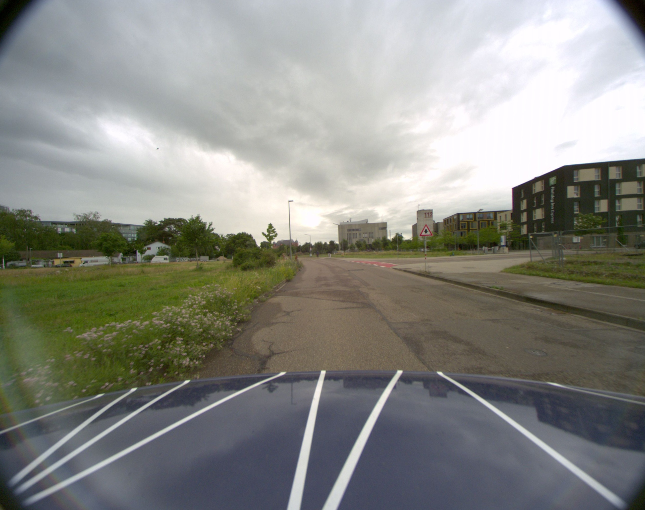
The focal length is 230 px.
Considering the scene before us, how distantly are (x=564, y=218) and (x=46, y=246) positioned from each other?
458ft

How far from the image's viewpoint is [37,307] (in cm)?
736

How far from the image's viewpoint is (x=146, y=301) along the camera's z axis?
750 centimetres

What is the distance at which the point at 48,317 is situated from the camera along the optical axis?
221 inches

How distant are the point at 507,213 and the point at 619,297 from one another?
91207 mm

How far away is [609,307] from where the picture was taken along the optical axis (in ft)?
18.4

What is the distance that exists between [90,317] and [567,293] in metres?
13.9

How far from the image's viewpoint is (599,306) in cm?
575

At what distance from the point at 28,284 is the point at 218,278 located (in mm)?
9877

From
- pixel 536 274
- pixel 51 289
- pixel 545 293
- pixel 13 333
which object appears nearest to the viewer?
pixel 13 333

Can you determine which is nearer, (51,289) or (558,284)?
(558,284)

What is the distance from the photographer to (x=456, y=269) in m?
17.0

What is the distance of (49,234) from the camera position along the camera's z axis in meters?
72.5

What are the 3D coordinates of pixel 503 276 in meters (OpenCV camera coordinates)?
(9.24, 0.94, 11.64)

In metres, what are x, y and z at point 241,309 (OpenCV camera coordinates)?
(-2.13, 1.34, 5.86)

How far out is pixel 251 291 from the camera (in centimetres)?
753

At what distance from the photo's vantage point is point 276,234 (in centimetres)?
2973

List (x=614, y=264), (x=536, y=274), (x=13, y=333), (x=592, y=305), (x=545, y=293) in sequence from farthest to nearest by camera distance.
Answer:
(x=614, y=264), (x=536, y=274), (x=545, y=293), (x=592, y=305), (x=13, y=333)

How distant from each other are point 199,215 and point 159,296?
15776 mm

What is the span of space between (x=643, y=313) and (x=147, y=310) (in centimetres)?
1192

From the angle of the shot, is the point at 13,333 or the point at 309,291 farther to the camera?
the point at 309,291

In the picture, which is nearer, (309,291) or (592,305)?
(592,305)

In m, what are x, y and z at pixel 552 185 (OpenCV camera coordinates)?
(46.89, -14.77, 46.35)
